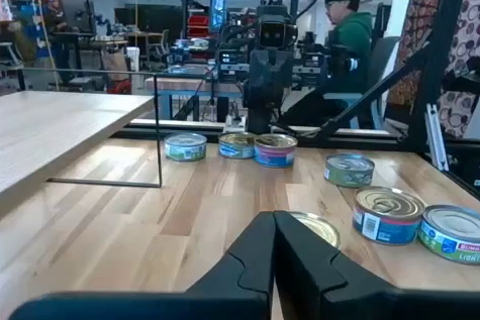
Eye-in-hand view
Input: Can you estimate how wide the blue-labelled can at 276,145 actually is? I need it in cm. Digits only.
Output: 7.5
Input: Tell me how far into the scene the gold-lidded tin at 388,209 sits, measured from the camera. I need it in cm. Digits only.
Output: 40.7
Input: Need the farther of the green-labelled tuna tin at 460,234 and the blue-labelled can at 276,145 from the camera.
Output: blue-labelled can
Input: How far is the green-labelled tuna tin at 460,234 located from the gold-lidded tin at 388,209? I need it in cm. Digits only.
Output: 8.1
